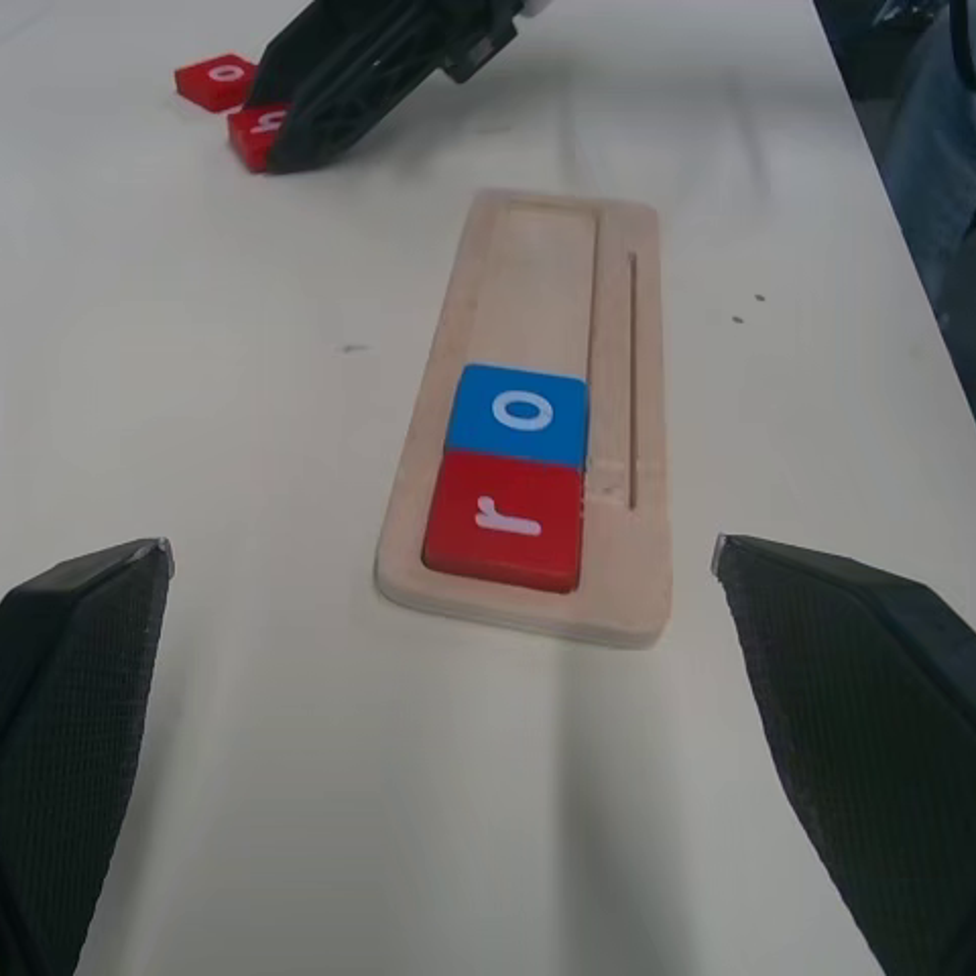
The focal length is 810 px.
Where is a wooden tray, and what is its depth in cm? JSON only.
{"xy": [554, 289], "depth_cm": 22.4}
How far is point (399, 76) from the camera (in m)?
0.255
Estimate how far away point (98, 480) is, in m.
0.181
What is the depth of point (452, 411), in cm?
18.2
